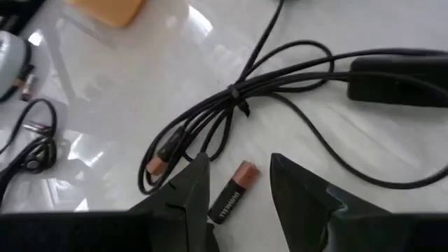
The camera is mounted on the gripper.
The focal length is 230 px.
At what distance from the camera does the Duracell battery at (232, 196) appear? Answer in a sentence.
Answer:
The estimated depth of the Duracell battery at (232, 196) from the camera is 0.168 metres.
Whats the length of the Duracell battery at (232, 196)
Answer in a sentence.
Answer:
The physical length of the Duracell battery at (232, 196) comes to roughly 0.052 metres.
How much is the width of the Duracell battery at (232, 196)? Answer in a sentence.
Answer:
The breadth of the Duracell battery at (232, 196) is about 0.014 metres.
